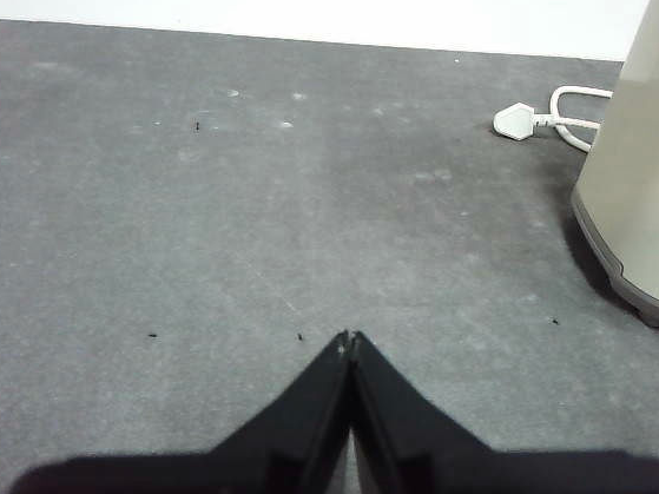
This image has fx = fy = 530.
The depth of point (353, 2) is 0.671m.
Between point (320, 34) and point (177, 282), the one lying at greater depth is point (320, 34).
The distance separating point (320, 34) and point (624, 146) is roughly 0.475m.
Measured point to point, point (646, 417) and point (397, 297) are 0.135m apart.
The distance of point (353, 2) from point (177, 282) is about 0.506m.
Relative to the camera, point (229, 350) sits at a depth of 0.265m.
